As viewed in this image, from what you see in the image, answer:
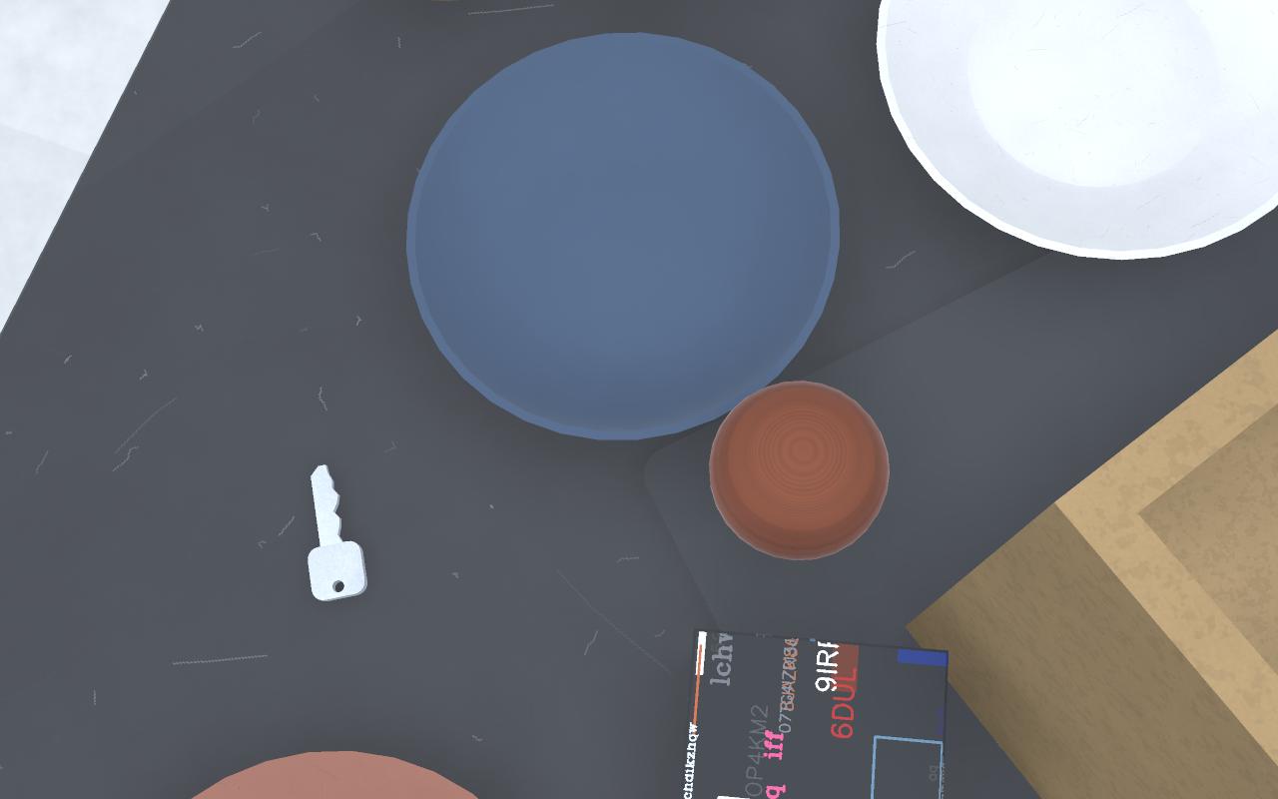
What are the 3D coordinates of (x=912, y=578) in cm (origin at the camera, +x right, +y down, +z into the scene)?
(9.0, 5.9, 47.2)

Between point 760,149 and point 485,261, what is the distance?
0.340 ft

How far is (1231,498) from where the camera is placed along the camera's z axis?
1.541ft

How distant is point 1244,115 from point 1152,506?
0.468 feet

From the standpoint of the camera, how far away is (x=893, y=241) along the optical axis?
50.4 cm

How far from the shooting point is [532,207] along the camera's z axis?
511mm

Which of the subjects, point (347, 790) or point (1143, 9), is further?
point (1143, 9)

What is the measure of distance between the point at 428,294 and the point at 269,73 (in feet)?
0.400

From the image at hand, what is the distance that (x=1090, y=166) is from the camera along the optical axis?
1.643ft

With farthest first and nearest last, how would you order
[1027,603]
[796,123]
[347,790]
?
[796,123] > [347,790] > [1027,603]

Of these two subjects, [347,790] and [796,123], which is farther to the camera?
[796,123]

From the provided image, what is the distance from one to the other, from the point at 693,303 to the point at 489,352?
2.86 inches

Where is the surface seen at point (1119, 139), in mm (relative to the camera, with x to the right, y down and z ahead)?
(169, -91, 503)

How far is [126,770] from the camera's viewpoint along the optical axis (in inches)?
18.61

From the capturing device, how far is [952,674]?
1.476 feet

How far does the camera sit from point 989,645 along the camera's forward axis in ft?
1.234

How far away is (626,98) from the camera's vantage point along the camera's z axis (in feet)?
1.674
